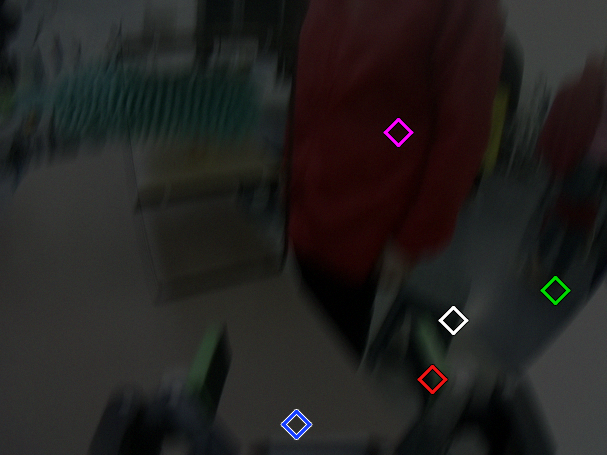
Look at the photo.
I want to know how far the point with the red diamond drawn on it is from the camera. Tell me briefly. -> Depth: 101 mm.
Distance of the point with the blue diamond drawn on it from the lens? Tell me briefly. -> Maybe 317 mm.
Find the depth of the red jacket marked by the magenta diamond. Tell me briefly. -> About 493 mm.
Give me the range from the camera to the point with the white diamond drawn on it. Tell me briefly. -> I'd estimate 1155 mm.
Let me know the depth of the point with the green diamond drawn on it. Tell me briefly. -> Depth: 1690 mm.
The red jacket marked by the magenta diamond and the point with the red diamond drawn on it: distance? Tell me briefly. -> Straight line: 457 mm.
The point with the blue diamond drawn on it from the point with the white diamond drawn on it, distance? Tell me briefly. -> I get 1021 mm.
